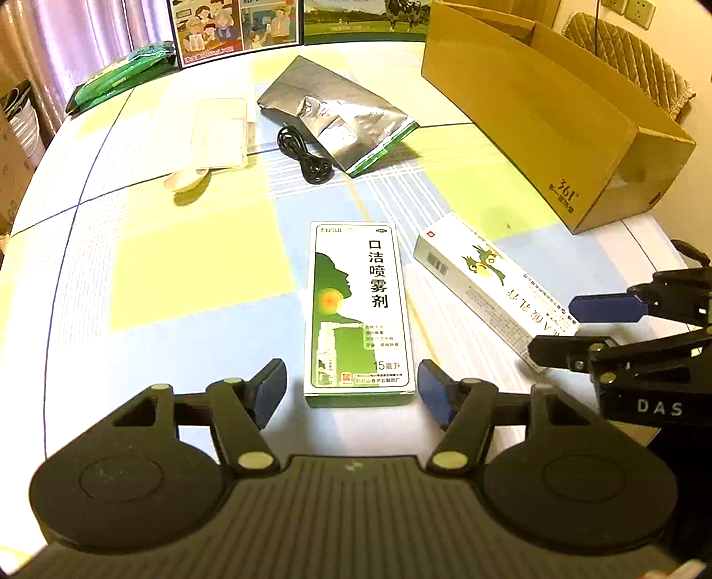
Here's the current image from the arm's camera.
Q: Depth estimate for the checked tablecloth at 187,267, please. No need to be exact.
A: approximately 232 millimetres
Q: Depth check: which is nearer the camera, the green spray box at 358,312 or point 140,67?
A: the green spray box at 358,312
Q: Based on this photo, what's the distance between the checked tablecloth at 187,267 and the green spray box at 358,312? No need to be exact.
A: approximately 142 millimetres
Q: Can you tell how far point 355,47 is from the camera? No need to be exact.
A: approximately 486 millimetres
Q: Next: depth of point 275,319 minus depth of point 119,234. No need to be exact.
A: approximately -32 millimetres
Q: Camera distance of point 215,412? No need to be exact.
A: approximately 79 millimetres
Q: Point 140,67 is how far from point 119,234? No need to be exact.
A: approximately 386 millimetres
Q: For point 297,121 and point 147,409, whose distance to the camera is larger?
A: point 297,121
